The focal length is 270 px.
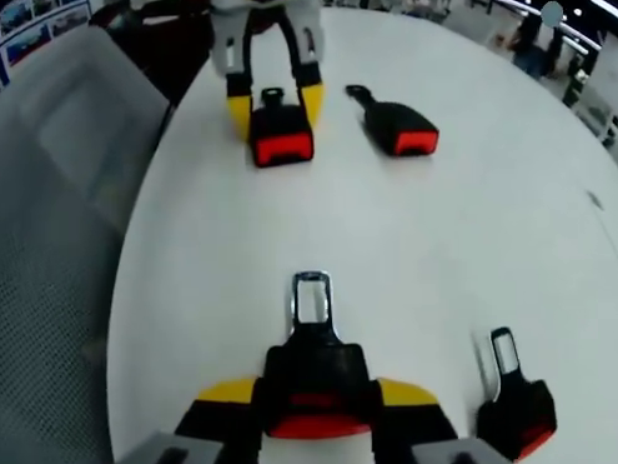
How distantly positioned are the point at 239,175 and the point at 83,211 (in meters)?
0.167

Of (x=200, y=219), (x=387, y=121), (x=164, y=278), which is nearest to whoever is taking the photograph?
(x=164, y=278)

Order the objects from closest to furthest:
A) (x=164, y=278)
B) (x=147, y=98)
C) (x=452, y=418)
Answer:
(x=452, y=418) < (x=164, y=278) < (x=147, y=98)

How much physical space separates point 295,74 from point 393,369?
0.782ft

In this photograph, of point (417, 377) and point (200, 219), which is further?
point (200, 219)

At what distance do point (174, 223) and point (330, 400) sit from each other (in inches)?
6.53

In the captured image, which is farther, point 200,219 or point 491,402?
point 200,219

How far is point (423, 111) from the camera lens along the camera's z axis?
288 millimetres

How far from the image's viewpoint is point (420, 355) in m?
0.129

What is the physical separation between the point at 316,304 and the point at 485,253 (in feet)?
0.442

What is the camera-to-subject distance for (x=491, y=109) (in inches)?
13.00

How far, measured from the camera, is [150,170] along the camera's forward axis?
0.228m

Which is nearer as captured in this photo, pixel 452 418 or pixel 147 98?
pixel 452 418

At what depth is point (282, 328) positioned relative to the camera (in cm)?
14.1

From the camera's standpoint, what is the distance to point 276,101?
0.921 ft

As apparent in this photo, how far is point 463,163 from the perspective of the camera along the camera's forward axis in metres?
0.230

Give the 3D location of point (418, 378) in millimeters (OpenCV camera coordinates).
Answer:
(62, 80, 122)

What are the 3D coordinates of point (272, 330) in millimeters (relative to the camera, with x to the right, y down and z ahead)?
(-20, 55, 140)

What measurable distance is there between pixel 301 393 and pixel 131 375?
111mm

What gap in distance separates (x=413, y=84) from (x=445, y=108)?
0.250ft

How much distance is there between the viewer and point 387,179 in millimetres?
210

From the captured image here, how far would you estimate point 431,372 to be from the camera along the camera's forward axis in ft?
0.404

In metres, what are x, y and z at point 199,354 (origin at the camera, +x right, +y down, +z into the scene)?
(-0.064, 0.069, 0.130)
